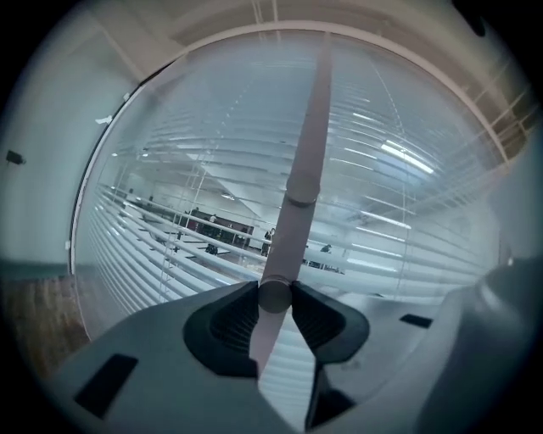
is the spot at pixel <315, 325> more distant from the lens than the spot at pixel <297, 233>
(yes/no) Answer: no
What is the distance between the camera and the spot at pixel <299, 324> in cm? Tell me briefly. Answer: That's 8.3 centimetres.
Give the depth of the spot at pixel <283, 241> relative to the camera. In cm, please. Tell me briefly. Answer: The depth is 11.5 centimetres.
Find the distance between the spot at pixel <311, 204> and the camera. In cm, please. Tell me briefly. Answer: It's about 10.9 centimetres away.
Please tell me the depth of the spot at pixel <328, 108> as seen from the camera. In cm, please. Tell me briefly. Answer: It's about 13.1 centimetres away.
